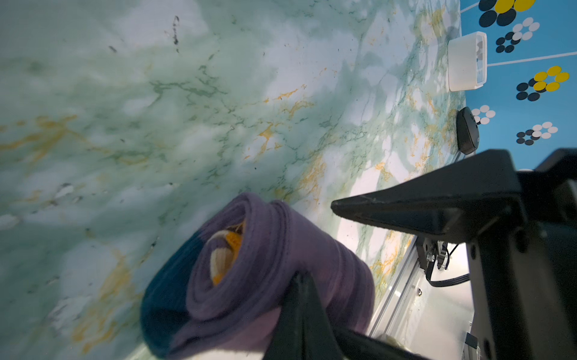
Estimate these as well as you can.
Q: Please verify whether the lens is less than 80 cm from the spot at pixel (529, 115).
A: Yes.
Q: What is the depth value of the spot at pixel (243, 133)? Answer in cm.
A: Approximately 11.6 cm.
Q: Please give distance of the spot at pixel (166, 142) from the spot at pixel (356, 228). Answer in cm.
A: Approximately 16.8 cm.
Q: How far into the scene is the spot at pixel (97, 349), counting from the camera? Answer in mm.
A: Approximately 80 mm.
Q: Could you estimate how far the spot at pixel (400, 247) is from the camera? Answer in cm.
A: Approximately 26.3 cm.
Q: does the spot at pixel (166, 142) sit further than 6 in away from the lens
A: No.
